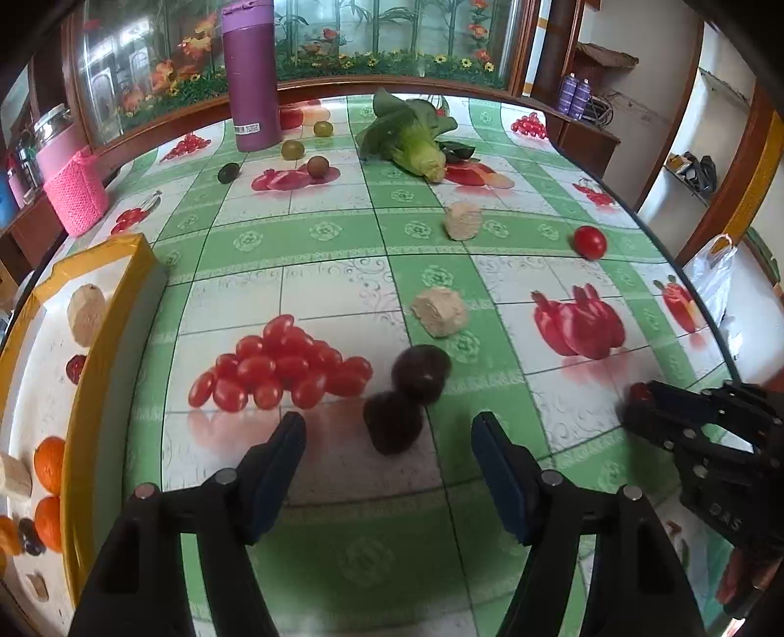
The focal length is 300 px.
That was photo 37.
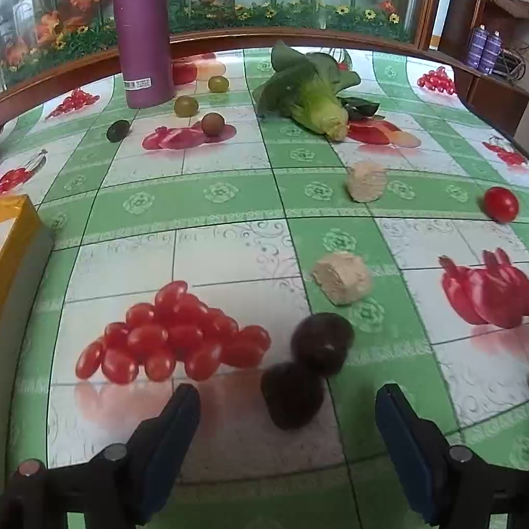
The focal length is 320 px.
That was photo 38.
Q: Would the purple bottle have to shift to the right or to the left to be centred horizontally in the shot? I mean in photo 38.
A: right
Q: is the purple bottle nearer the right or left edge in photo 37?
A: left
